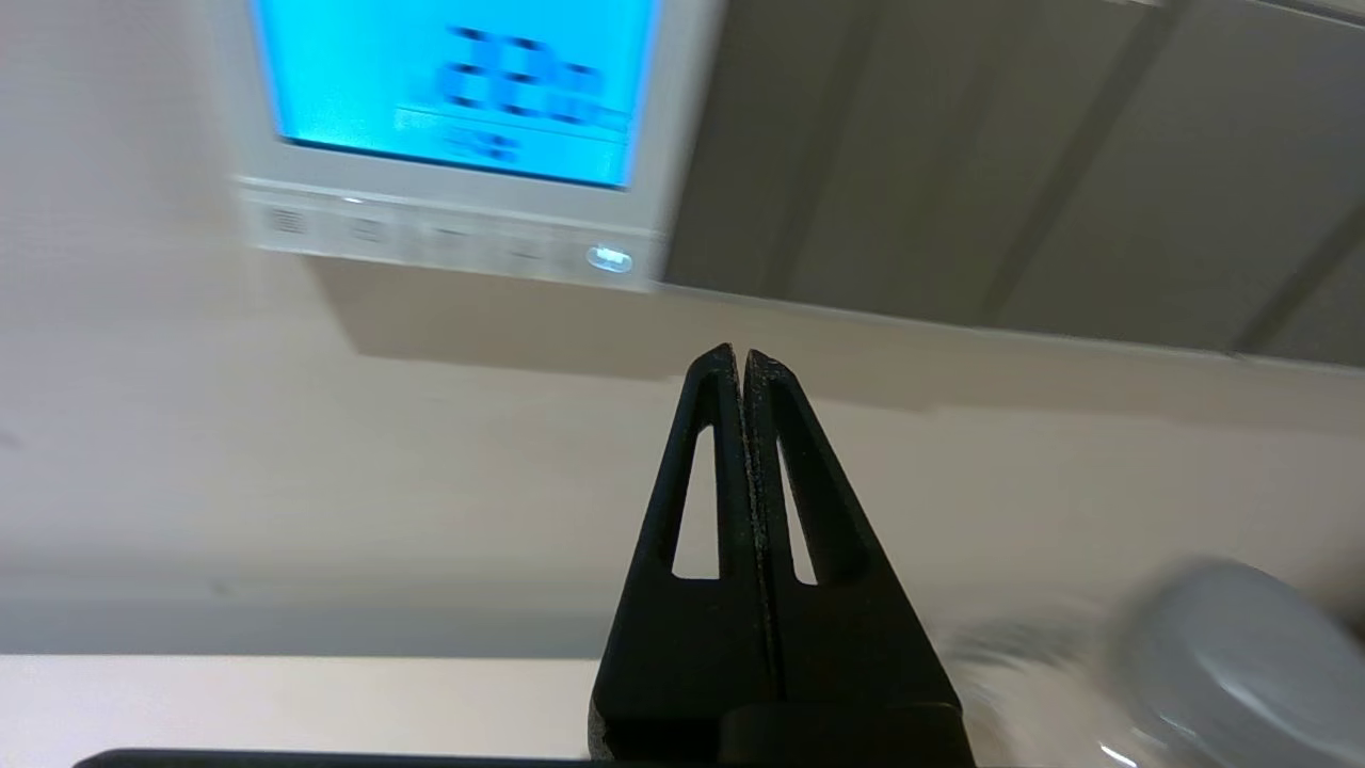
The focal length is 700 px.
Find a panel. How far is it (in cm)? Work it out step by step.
Location: (683, 128)
Edges: (229, 146), (691, 146)
Span in the image = 691 - 229 = 462 px
Physical span ≈ 8.7 cm
Distance from the camera = focal length × physical span / span in the image = 700 × 8.7 / 462 = 13.2 cm
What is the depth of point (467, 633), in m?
0.281
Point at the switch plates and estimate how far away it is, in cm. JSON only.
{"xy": [609, 258], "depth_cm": 15.4}
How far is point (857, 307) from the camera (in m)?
0.170
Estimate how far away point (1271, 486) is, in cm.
27.4
